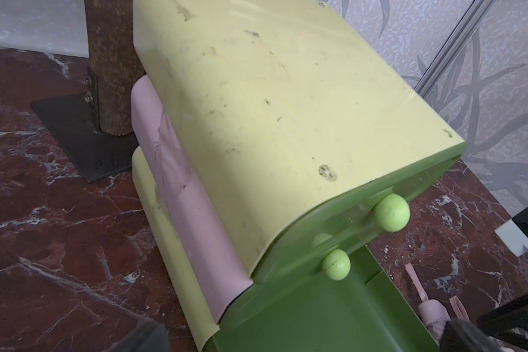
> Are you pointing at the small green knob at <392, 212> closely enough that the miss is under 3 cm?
no
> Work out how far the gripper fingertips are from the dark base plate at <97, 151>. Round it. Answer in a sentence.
Distance from the claw tips to the dark base plate is estimated at 36 cm.
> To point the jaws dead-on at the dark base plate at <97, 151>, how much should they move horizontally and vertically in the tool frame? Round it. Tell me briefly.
Go 25 cm to the left and 5 cm down.
